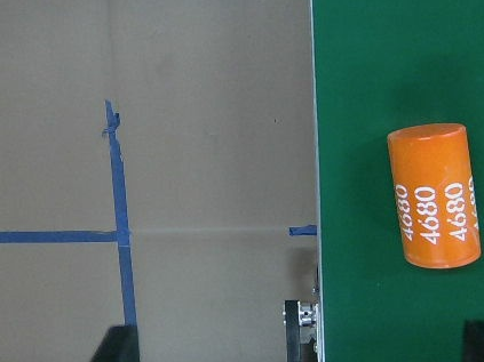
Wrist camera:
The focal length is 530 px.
which way in the cam pic up or down so the jaws face the orange cylinder
Go up to aim at the orange cylinder.
The orange cylinder — depth?
About 12.1 inches.
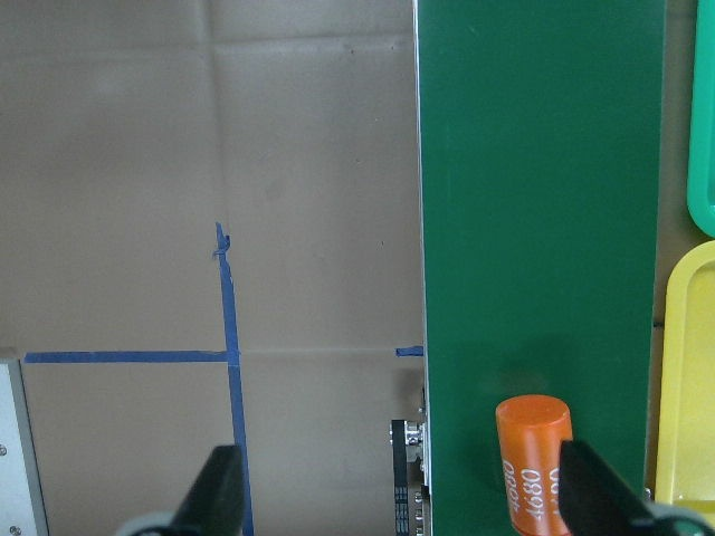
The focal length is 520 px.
The orange cylinder — depth?
About 11.8 inches.
